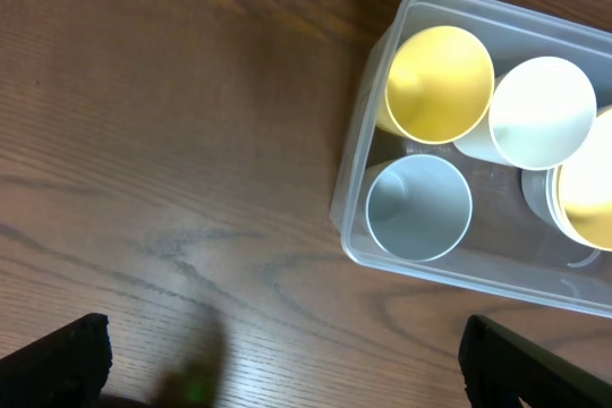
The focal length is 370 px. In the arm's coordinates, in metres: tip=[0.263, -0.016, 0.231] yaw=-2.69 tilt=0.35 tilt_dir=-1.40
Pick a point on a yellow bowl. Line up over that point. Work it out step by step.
Yellow bowl: at (598, 183)
Spot straight below the gripper: (252, 210)
Gap right in the image ~ 0.314 m
Gap up in the image ~ 0.028 m
Image right, in the arm's axes = (cos(yaw), sin(yaw)) = (cos(-2.69), sin(-2.69)) = (-0.900, -0.436)
Image up, in the arm's axes = (-sin(yaw), cos(yaw)) = (0.436, -0.900)
Move = gap right * image right + gap up * image up = 0.314 * (-0.900, -0.436) + 0.028 * (0.436, -0.900) = (-0.270, -0.162) m
New position = tip + move = (0.263, -0.016) + (-0.270, -0.162) = (-0.007, -0.178) m
Distance to move = sqrt((-0.270)**2 + (-0.162)**2) = 0.315 m
Lined up already (within 0.02 m)? 0.315 >= 0.02, so no
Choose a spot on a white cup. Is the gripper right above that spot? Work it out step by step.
White cup: at (530, 134)
Spot straight below the gripper: (252, 210)
Gap right in the image ~ 0.203 m
Gap up in the image ~ 0.066 m
Image right, in the arm's axes = (cos(yaw), sin(yaw)) = (cos(-2.69), sin(-2.69)) = (-0.900, -0.436)
Image up, in the arm's axes = (-sin(yaw), cos(yaw)) = (0.436, -0.900)
Move = gap right * image right + gap up * image up = 0.203 * (-0.900, -0.436) + 0.066 * (0.436, -0.900) = (-0.154, -0.148) m
New position = tip + move = (0.263, -0.016) + (-0.154, -0.148) = (0.109, -0.164) m
Distance to move = sqrt((-0.154)**2 + (-0.148)**2) = 0.214 m
Lined up (within 0.02 m)? 0.214 >= 0.02, so no
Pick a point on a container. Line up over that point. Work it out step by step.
Container: at (516, 260)
Spot straight below the gripper: (252, 210)
Gap right in the image ~ 0.260 m
Gap up in the image ~ -0.051 m
Image right, in the arm's axes = (cos(yaw), sin(yaw)) = (cos(-2.69), sin(-2.69)) = (-0.900, -0.436)
Image up, in the arm's axes = (-sin(yaw), cos(yaw)) = (0.436, -0.900)
Move = gap right * image right + gap up * image up = 0.260 * (-0.900, -0.436) + (-0.051) * (0.436, -0.900) = (-0.256, -0.067) m
New position = tip + move = (0.263, -0.016) + (-0.256, -0.067) = (0.007, -0.083) m
Distance to move = sqrt((-0.256)**2 + (-0.067)**2) = 0.265 m
Lined up already (within 0.02 m)? 0.265 >= 0.02, so no
